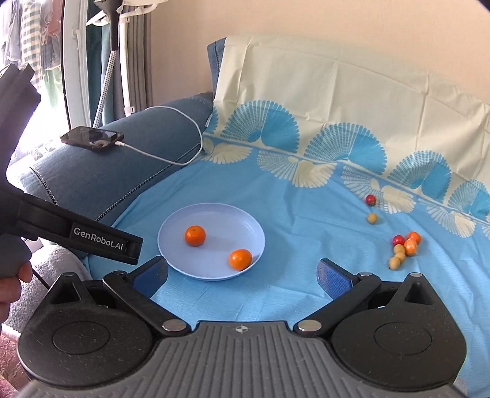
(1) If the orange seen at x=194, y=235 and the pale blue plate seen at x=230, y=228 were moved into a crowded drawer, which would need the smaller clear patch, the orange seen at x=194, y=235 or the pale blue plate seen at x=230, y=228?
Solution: the orange
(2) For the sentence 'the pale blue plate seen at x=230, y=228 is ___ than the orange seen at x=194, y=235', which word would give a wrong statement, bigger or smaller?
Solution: smaller
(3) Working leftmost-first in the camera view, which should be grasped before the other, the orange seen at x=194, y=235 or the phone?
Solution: the phone
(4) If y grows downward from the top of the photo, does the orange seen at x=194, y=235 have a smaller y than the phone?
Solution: no
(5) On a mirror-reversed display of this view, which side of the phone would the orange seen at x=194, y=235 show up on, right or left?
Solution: left
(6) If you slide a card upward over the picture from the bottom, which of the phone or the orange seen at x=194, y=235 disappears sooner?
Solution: the orange
